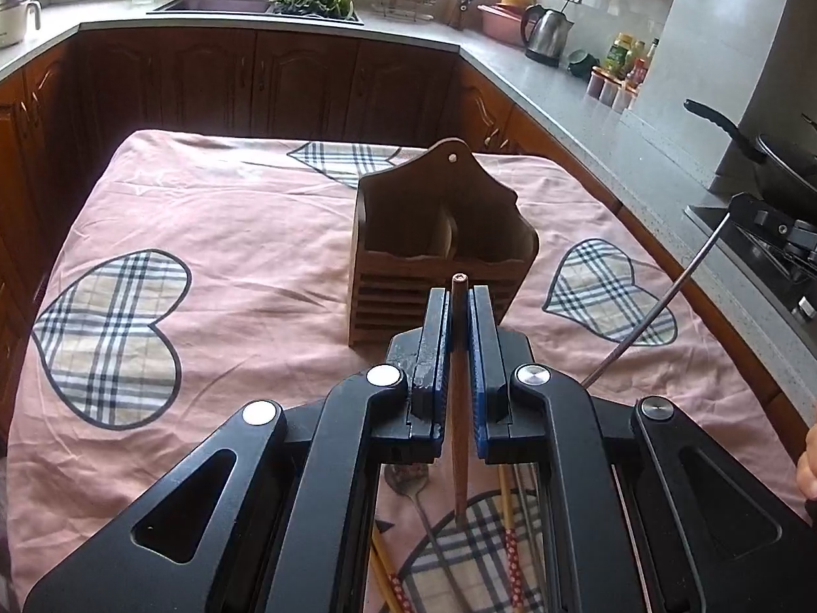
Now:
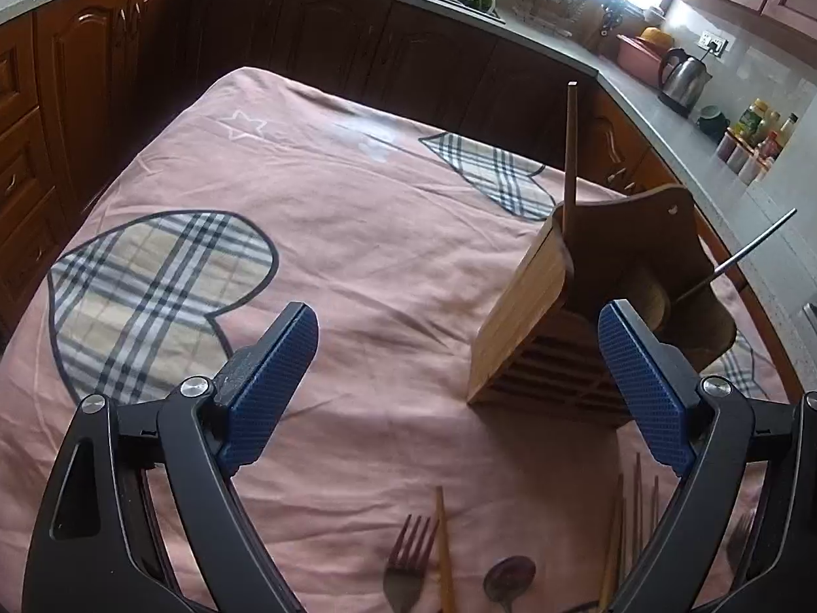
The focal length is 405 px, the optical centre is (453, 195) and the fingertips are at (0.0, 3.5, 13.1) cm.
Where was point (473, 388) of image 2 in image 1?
[348, 332]
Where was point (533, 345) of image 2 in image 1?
[360, 282]
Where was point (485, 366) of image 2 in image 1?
[349, 313]
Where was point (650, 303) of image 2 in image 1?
[445, 233]
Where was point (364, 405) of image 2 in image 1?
[268, 359]
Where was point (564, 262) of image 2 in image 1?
[359, 217]
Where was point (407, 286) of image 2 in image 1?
[288, 269]
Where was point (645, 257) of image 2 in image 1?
[446, 200]
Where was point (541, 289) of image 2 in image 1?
[355, 242]
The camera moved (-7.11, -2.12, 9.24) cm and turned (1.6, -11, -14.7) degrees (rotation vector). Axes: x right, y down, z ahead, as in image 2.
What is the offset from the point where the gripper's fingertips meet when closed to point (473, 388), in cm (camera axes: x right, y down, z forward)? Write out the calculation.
Same point in image 1: (348, 332)
Lens distortion: too large to triangulate
Depth ≈ 25.4 cm
Right of the camera ≈ 1.4 cm
Down from the camera ≈ 13.2 cm
Offset = (right, down, depth) − fingertips = (1.4, 13.2, 25.4) − (0.0, 3.5, 13.1) = (1.4, 9.7, 12.3) cm
Between the fingers? no
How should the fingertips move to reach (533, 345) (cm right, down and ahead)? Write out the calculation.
Same point in image 1: (360, 282)
Lens distortion: too large to triangulate
Depth ≈ 21.1 cm
Right of the camera ≈ 4.4 cm
Down from the camera ≈ 8.3 cm
Offset = (right, down, depth) − fingertips = (4.4, 8.3, 21.1) − (0.0, 3.5, 13.1) = (4.4, 4.8, 8.0) cm
Between the fingers? no
